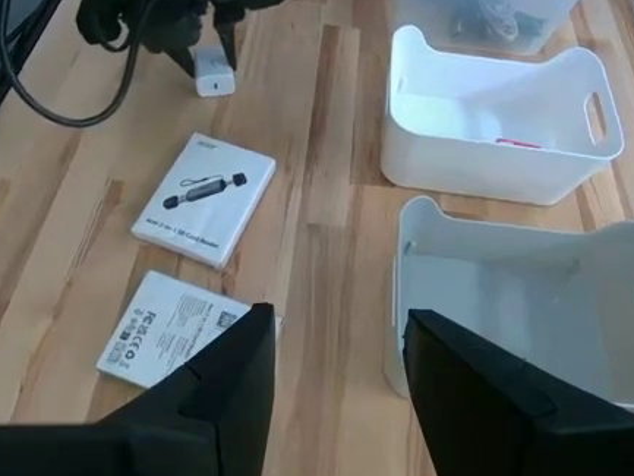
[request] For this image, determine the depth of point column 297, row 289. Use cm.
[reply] 39.0 cm
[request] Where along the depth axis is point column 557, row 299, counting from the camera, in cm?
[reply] 40.3 cm
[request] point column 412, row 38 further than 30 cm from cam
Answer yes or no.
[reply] yes
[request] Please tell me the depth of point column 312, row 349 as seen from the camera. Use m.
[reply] 0.366 m
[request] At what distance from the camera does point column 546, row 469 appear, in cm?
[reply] 5.5 cm
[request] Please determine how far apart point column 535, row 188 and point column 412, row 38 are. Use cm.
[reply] 17.9 cm
